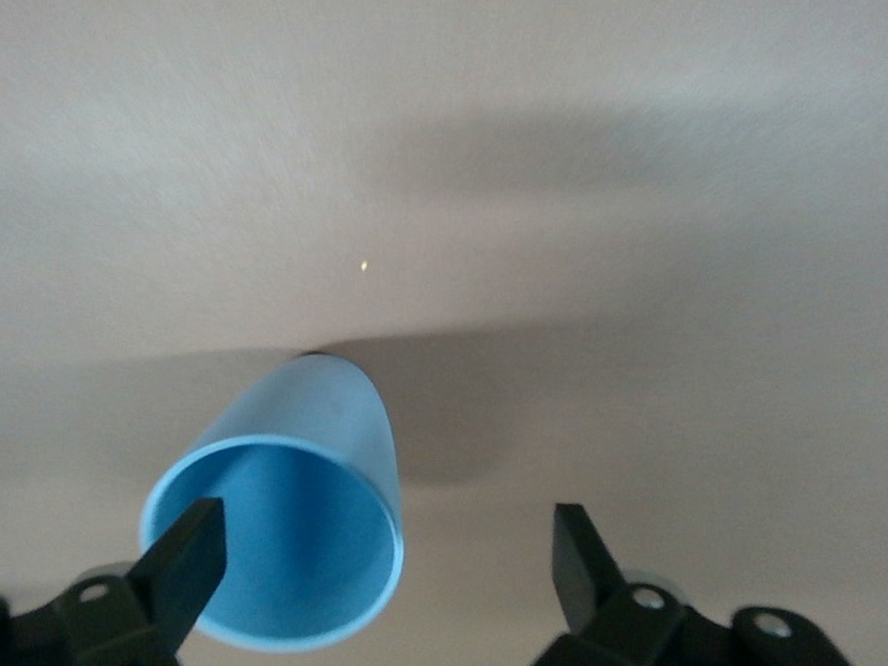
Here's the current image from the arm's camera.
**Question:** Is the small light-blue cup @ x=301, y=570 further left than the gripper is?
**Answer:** Yes.

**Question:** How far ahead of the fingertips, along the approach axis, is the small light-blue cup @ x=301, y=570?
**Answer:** 4.3 centimetres.

